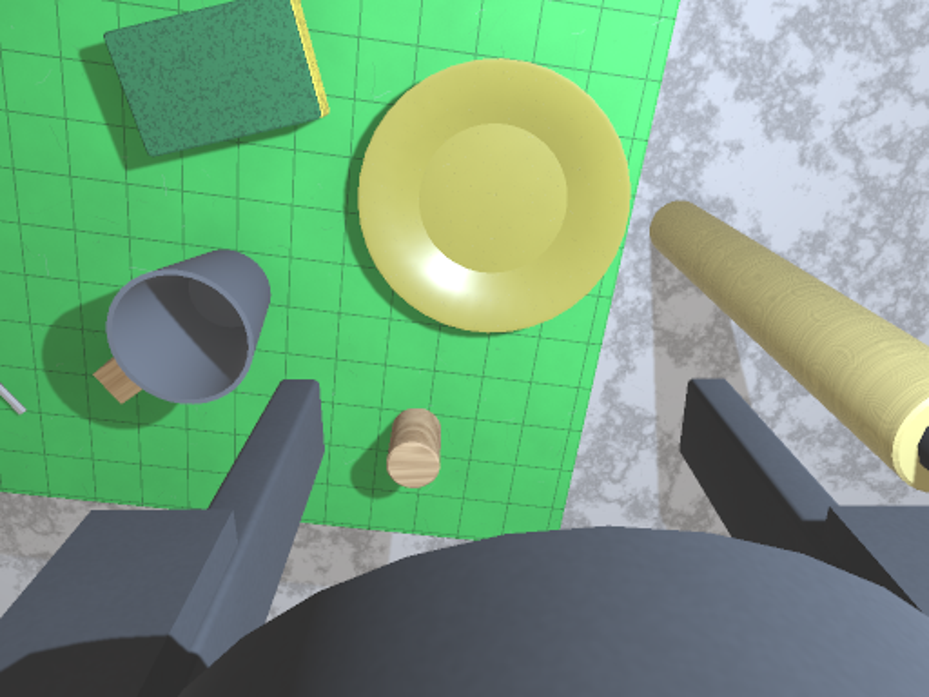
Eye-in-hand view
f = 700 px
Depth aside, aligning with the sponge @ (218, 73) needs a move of 14 centimetres to the left and 7 centimetres up.
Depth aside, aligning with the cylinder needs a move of 4 centimetres to the left and 16 centimetres down.
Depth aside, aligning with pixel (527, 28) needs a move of 3 centimetres to the right and 9 centimetres up.
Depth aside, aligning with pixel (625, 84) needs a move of 9 centimetres to the right and 6 centimetres up.
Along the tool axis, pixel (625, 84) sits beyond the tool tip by 31 centimetres.
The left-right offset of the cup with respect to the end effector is 18 centimetres to the left.
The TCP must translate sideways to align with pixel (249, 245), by 14 centimetres to the left.
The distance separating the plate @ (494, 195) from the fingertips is 31 centimetres.
